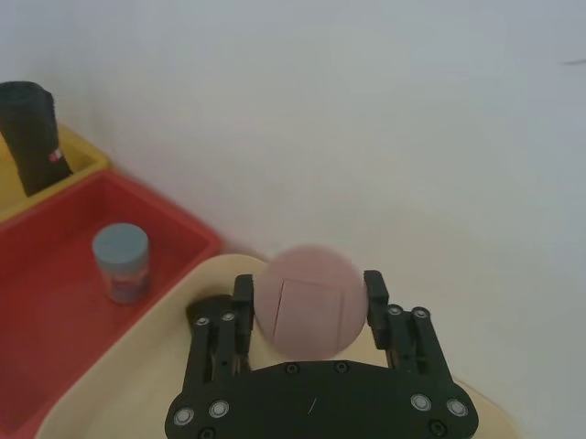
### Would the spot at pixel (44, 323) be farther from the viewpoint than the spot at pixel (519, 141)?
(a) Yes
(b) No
a

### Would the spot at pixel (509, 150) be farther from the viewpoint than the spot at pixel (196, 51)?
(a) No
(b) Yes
a

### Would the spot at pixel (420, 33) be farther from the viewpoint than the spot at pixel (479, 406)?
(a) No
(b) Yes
a

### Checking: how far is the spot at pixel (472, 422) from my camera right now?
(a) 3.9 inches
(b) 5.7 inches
a

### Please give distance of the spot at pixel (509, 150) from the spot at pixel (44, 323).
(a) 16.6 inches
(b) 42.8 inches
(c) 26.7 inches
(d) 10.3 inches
a

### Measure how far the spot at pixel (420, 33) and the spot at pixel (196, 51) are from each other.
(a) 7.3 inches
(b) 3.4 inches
a

